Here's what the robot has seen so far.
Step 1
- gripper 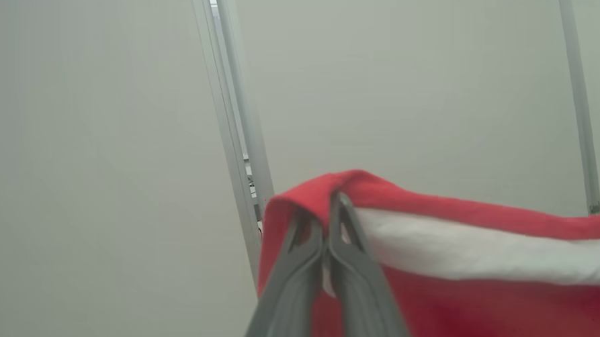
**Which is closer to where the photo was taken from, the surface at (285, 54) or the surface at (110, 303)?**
the surface at (110, 303)

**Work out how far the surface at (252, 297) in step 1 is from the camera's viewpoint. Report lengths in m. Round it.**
0.66 meters

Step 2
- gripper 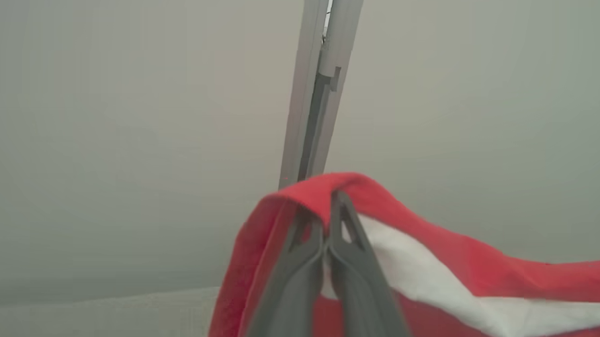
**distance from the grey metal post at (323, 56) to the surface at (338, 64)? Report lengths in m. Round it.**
0.03 meters

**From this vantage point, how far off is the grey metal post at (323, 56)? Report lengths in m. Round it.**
0.46 meters

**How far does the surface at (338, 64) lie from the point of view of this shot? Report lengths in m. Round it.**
0.47 meters

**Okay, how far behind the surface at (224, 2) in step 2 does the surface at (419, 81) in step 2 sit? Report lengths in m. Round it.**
0.11 meters

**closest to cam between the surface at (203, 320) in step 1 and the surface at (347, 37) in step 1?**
the surface at (203, 320) in step 1

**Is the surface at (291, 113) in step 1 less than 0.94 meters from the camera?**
yes

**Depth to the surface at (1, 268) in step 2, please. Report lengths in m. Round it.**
0.49 meters

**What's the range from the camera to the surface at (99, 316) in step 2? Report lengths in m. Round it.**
0.24 meters

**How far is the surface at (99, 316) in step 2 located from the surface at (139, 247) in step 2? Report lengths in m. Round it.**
0.31 meters

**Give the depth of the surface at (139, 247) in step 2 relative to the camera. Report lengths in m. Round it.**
0.52 meters

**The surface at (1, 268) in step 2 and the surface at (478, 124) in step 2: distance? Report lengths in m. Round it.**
0.78 meters

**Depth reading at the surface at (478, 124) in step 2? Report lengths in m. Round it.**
0.56 meters

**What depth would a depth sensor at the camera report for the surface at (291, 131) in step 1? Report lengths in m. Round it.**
0.70 meters

